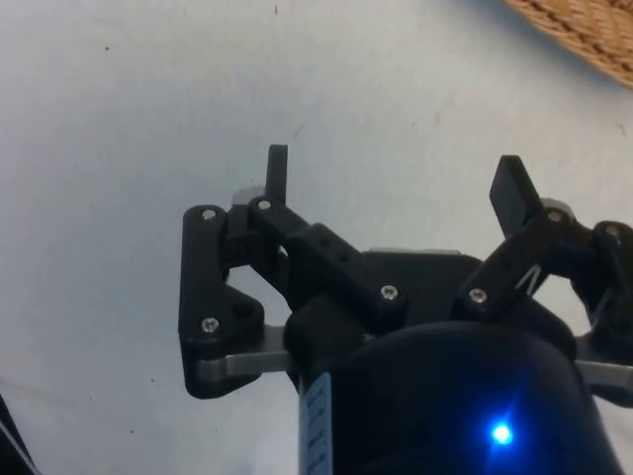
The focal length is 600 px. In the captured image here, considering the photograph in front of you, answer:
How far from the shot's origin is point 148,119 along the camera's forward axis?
427 millimetres

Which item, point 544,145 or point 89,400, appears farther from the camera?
point 89,400

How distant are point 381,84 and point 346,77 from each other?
24mm

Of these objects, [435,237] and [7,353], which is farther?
[7,353]

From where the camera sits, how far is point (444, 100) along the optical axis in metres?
0.414

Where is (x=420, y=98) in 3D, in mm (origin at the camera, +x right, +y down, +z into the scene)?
(70, -103, 413)

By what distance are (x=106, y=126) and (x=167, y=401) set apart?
29.8 cm

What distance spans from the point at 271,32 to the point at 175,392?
1.208ft

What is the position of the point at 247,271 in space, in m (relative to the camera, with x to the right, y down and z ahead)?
(-0.060, 0.020, 0.506)

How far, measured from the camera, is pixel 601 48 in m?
0.335

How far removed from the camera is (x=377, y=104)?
16.39 inches

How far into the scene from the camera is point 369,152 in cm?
43.9

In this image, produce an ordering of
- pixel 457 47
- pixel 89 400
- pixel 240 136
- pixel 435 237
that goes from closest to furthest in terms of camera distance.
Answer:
1. pixel 457 47
2. pixel 240 136
3. pixel 435 237
4. pixel 89 400

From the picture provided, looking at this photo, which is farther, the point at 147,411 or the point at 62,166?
the point at 147,411

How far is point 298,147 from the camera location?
17.21 inches

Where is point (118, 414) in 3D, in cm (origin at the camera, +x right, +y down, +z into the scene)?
(-20.4, 16.9, 61.8)

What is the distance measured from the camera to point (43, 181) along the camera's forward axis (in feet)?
1.500

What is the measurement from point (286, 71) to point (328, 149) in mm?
64

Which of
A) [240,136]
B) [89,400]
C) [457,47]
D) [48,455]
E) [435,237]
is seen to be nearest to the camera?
[457,47]

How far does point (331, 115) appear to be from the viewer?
1.383ft

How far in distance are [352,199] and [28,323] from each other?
31.6 centimetres

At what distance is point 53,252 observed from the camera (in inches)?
19.58

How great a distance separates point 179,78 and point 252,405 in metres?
0.339
